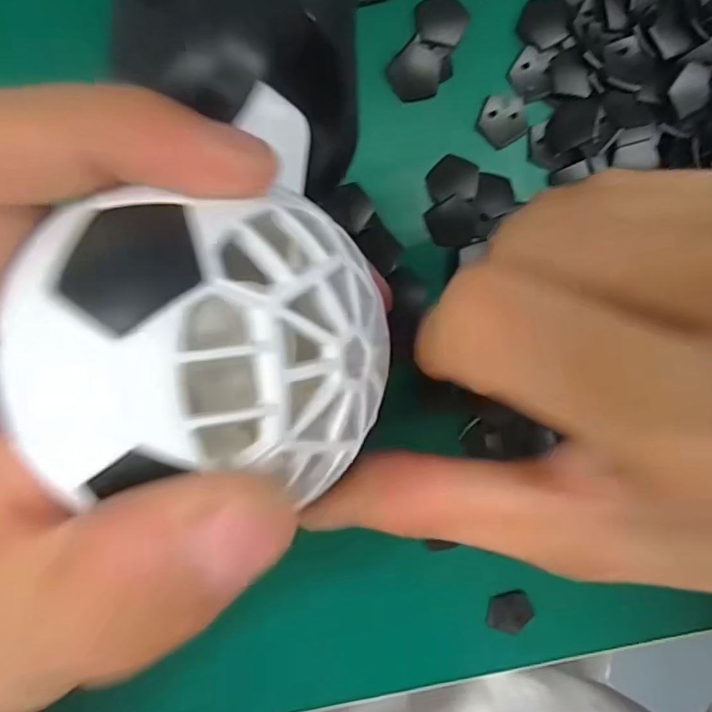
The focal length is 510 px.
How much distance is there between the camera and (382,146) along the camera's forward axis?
18.8 centimetres

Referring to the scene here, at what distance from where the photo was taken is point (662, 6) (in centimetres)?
17.5

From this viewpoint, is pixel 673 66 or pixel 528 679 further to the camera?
pixel 528 679

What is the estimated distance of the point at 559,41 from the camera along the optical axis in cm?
18.3

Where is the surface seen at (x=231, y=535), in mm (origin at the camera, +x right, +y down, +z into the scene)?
(-15, 22, 66)

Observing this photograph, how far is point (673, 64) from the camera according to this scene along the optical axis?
174 millimetres

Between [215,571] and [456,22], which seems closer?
[215,571]

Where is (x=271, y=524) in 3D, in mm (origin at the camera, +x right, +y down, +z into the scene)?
(-11, 23, 70)

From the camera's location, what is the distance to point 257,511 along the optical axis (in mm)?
68

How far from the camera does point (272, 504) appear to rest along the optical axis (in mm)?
70

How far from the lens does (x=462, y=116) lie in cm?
18.8

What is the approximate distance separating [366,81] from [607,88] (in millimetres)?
90

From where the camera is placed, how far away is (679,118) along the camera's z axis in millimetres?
178

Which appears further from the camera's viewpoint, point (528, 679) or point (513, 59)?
point (528, 679)

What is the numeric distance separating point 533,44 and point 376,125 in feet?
0.219

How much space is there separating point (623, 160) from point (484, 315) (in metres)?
0.157

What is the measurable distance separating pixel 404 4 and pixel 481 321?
16.5 centimetres

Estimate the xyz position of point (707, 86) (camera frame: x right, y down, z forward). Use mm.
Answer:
(129, -99, 176)

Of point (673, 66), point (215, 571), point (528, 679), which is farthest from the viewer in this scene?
point (528, 679)

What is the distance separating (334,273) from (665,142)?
17.3 cm

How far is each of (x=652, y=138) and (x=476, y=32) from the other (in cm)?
7.7

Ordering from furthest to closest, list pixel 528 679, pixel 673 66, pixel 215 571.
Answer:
pixel 528 679 > pixel 673 66 > pixel 215 571

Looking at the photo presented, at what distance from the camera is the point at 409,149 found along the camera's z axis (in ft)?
0.621
